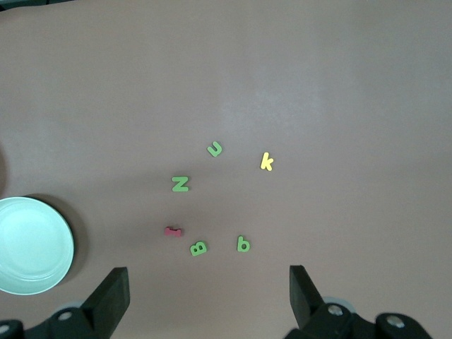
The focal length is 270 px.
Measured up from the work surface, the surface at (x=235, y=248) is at 0.0 inches.
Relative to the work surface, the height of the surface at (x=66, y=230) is 0.7 inches.
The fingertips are 15.1 inches off the work surface.
